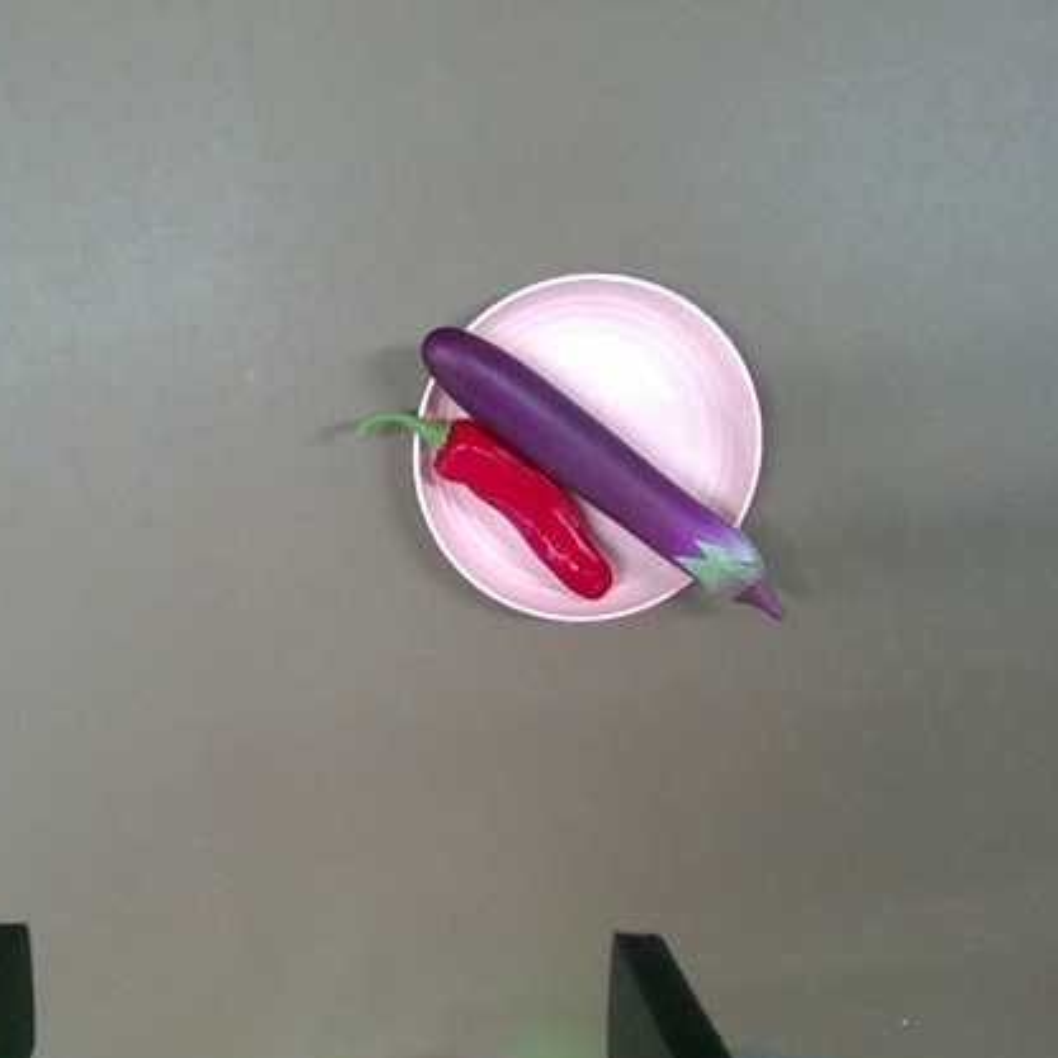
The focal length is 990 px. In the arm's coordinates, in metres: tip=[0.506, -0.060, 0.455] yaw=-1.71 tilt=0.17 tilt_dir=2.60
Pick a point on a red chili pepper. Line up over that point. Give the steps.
Red chili pepper: pixel (473, 457)
Spot straight below the gripper: (416, 536)
Gap right in the picture ≈ 0.034 m
Gap up in the picture ≈ 0.050 m
Picture right, in the arm's axes = (cos(yaw), sin(yaw)) = (cos(-1.71), sin(-1.71)) = (-0.139, -0.990)
Picture up, in the arm's axes = (-sin(yaw), cos(yaw)) = (0.990, -0.139)
Move = gap right * picture right + gap up * picture up = 0.034 * (-0.139, -0.990) + 0.050 * (0.990, -0.139) = (0.045, -0.041) m
New position = tip + move = (0.506, -0.060) + (0.045, -0.041) = (0.551, -0.101) m
Length of the move = sqrt(0.045^2 + (-0.041)^2) = 0.061 m
Lined up before the move (within 0.02 m)? 0.061 >= 0.02, so no
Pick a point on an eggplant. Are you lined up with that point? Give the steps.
Eggplant: pixel (518, 407)
Spot straight below the gripper: (416, 536)
Gap right in the picture ≈ 0.059 m
Gap up in the picture ≈ 0.079 m
Picture right, in the arm's axes = (cos(yaw), sin(yaw)) = (cos(-1.71), sin(-1.71)) = (-0.139, -0.990)
Picture up, in the arm's axes = (-sin(yaw), cos(yaw)) = (0.990, -0.139)
Move = gap right * picture right + gap up * picture up = 0.059 * (-0.139, -0.990) + 0.079 * (0.990, -0.139) = (0.070, -0.069) m
New position = tip + move = (0.506, -0.060) + (0.070, -0.069) = (0.576, -0.129) m
Length of the move = sqrt(0.070^2 + (-0.069)^2) = 0.098 m
Lined up (within 0.02 m)? 0.098 >= 0.02, so no
